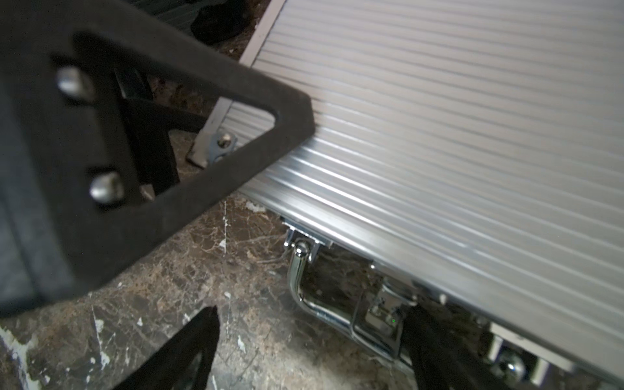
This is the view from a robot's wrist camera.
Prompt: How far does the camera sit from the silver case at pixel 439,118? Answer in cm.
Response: 8.1 cm

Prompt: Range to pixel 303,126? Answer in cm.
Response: 8.6 cm

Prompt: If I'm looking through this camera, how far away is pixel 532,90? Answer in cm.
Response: 7.7 cm

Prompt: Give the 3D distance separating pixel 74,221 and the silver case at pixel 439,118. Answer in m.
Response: 0.108 m

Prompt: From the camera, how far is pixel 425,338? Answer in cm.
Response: 7.7 cm

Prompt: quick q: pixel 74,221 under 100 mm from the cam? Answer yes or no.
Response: yes

